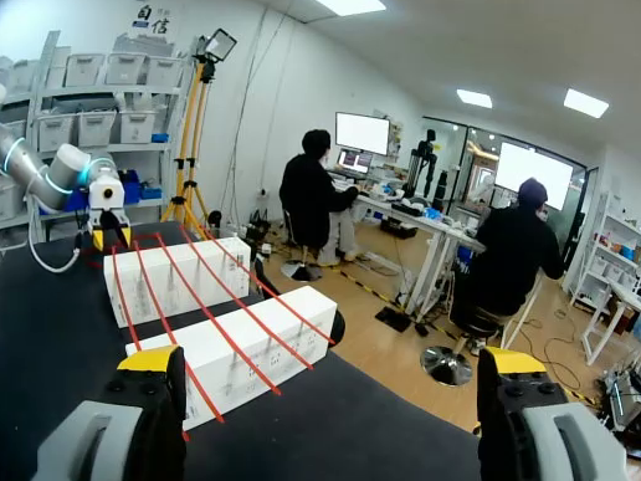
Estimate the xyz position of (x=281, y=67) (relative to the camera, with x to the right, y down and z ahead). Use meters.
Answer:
(-0.471, -1.976, 2.516)

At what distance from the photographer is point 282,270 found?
227.1 cm

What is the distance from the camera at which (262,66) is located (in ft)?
7.714

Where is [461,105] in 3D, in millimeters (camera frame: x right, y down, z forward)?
(2755, -2680, 4124)

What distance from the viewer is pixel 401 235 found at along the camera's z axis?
3.826 metres

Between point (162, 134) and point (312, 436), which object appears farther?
point (162, 134)

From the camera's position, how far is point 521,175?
1.466 metres

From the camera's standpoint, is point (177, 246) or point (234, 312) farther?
point (177, 246)

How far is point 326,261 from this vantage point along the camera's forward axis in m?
2.432

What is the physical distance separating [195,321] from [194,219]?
63.38 inches

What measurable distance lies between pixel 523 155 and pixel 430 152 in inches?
89.30

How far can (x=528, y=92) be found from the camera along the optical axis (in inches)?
87.93

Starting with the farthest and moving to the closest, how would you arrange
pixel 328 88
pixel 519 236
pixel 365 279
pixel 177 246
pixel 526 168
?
pixel 328 88 → pixel 365 279 → pixel 526 168 → pixel 519 236 → pixel 177 246

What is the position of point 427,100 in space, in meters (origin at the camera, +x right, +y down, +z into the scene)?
(2.222, -2.946, 4.589)

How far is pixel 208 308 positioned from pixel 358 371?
296mm

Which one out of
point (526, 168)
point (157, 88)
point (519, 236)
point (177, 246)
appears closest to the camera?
point (177, 246)

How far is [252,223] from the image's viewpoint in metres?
3.014

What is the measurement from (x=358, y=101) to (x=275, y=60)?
1.660m

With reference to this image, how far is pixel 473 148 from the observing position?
4757 mm

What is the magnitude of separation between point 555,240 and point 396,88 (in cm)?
437.5

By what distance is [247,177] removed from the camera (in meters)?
2.809

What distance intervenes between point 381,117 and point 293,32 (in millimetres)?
2351
